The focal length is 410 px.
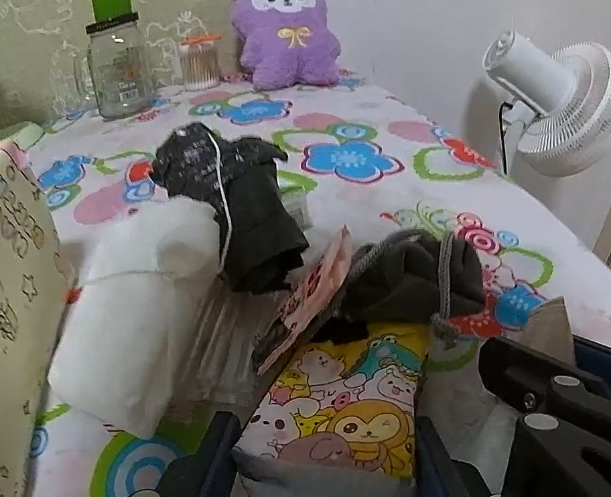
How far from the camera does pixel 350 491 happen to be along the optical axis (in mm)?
91

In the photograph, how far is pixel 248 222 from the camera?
168 mm

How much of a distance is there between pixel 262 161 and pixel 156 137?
0.926 ft

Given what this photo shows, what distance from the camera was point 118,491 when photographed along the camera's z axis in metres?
0.125

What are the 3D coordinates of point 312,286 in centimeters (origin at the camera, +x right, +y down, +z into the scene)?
(0.2, 1.2, 13.4)

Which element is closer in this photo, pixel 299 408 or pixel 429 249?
pixel 299 408

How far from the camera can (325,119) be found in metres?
0.421

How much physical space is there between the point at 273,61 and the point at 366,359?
484mm

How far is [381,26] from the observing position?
656 mm

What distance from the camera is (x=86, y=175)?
35.7cm

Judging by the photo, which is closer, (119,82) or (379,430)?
(379,430)

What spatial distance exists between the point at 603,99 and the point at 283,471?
0.703 metres

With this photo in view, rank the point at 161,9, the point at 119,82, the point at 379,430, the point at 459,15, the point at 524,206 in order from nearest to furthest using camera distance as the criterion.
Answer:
1. the point at 379,430
2. the point at 524,206
3. the point at 119,82
4. the point at 161,9
5. the point at 459,15

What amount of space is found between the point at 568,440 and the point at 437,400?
0.336 feet

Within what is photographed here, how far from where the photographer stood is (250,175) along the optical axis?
0.586 feet

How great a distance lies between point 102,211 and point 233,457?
0.255m

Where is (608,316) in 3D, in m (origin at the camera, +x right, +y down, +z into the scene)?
(0.172, 0.031, 0.186)

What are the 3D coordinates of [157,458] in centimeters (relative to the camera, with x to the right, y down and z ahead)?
(-5.9, 7.9, 13.7)

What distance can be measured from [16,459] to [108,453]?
0.135ft

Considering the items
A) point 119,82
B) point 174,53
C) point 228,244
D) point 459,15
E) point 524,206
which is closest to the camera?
point 228,244

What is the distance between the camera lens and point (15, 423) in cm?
12.7

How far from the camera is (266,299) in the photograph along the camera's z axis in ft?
0.563

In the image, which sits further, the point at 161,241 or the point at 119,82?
the point at 119,82
